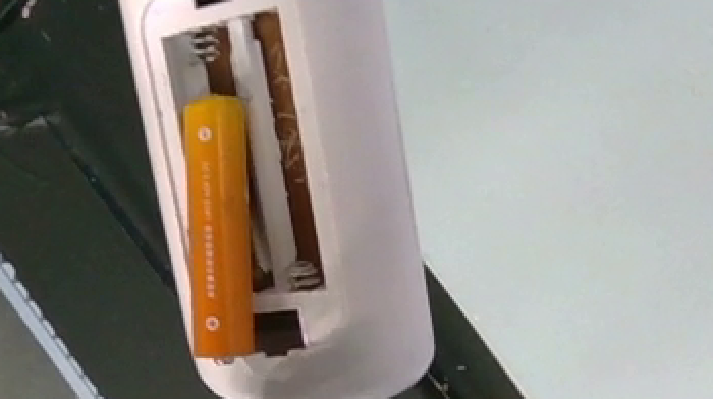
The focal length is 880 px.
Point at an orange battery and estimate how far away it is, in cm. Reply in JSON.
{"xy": [214, 119], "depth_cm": 14.0}
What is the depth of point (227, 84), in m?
0.143
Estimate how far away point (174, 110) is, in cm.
14.8
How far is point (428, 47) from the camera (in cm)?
33.5
